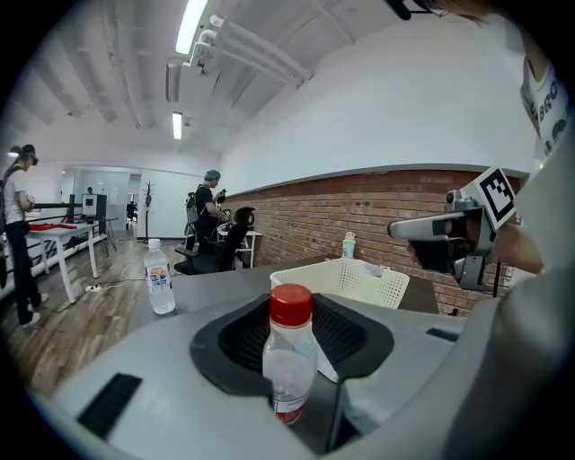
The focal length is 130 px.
foreground pick, the surface at (179, 218) vs the red cap at (291, 305) ... the red cap at (291, 305)
the basket at (345, 279) distance from viewpoint ... 50.0 cm
the surface at (163, 231) vs the surface at (350, 176) closest ... the surface at (350, 176)
